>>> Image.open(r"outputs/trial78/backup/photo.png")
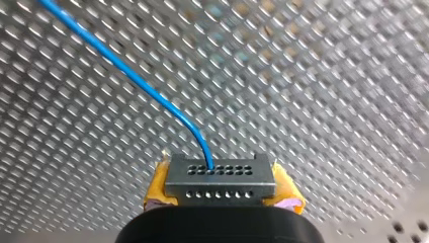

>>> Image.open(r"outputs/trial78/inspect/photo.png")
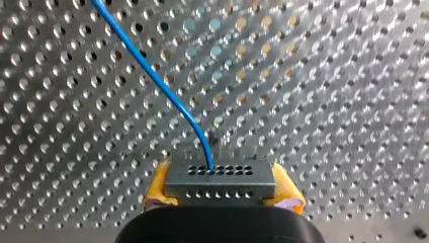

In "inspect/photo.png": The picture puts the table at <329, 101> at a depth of 0.263 metres.
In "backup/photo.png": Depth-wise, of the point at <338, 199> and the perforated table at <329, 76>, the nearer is the perforated table at <329, 76>.
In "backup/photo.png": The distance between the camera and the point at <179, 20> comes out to 0.236 metres.
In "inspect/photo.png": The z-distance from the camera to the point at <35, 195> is 0.306 metres.
